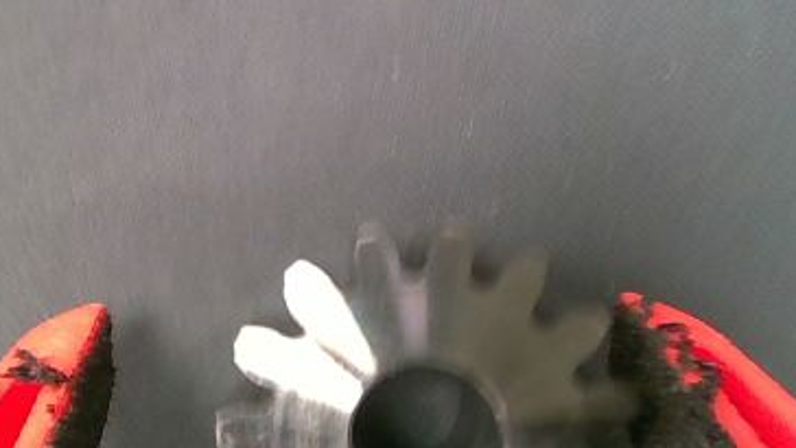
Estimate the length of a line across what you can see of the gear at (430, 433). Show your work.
Actual size ≈ 4.2 cm
Edges: (217, 433), (624, 433)
Apparent size = 624 − 217 = 407 px
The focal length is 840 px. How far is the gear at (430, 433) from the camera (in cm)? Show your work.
Distance = focal length × actual size / apparent size = 840 × 4.2 / 407 = 8.7 cm
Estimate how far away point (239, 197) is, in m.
0.107
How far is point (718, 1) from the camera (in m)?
0.112
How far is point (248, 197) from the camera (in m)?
0.107
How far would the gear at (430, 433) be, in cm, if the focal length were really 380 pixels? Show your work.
Distance = focal length × actual size / apparent size = 380 × 4.2 / 407 = 3.9 cm
